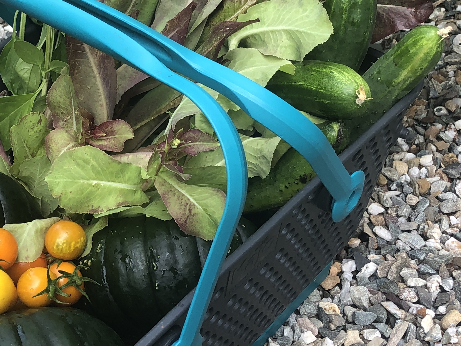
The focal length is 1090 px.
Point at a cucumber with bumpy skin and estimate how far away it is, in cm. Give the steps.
Pixel: (399, 73)
Endpoints: (351, 132), (435, 28)
Size in pixels = √((435 - 351)² + (132 - 28)²) = 134 px
Physical size ≈ 10.0 cm
Distance = focal length × physical size / size in pixels = 1090 × 10.0 / 134 = 81.3 cm
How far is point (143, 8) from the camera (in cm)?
83.1
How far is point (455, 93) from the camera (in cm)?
104.4
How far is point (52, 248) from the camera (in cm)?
74.9
